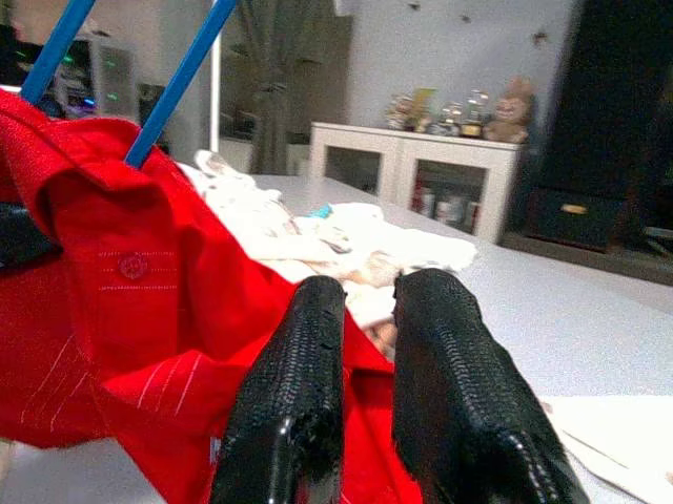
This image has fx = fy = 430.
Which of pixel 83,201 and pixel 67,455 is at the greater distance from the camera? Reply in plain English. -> Seen from the camera, of pixel 83,201 and pixel 67,455 the further one is pixel 67,455.
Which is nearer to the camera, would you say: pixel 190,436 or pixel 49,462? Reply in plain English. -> Comparing pixel 190,436 and pixel 49,462, the smaller distance from the camera belongs to pixel 190,436.
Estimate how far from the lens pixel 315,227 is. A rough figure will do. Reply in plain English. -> The distance from the camera to pixel 315,227 is 71 cm.
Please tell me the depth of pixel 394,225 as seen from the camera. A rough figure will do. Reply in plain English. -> The range from the camera to pixel 394,225 is 90 cm.
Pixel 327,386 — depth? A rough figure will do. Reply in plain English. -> The distance between the lens and pixel 327,386 is 6 cm.
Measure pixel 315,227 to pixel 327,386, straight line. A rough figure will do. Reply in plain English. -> The segment joining pixel 315,227 and pixel 327,386 has a length of 65 cm.
